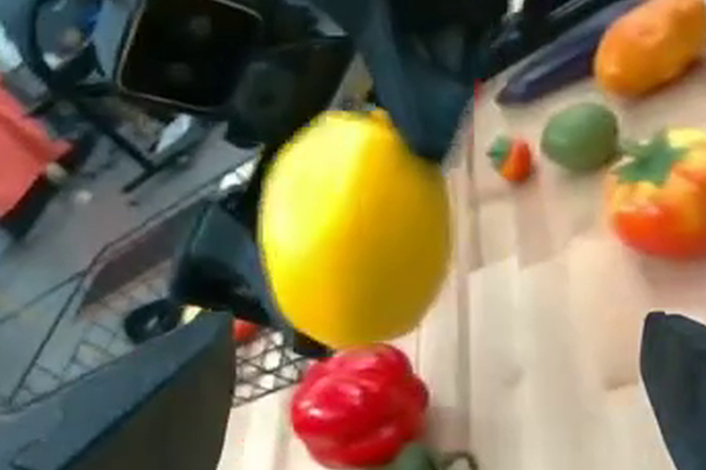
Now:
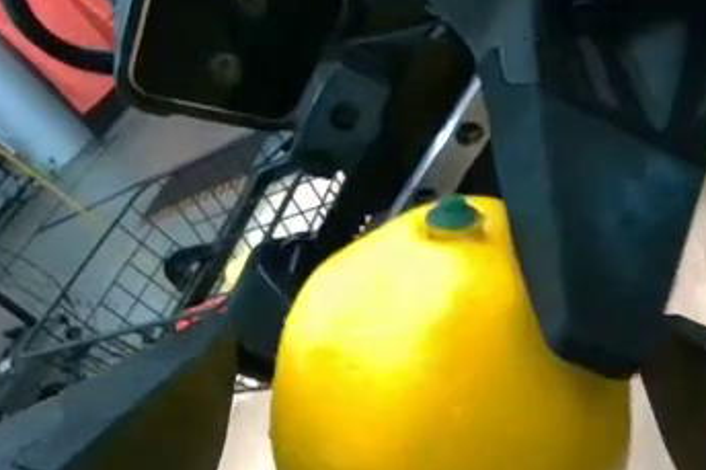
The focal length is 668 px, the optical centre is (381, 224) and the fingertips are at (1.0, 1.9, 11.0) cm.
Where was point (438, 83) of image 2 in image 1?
[321, 79]
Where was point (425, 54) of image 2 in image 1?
[315, 58]
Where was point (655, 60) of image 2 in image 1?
[450, 42]
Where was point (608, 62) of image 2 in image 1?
[426, 45]
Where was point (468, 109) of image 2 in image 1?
[347, 87]
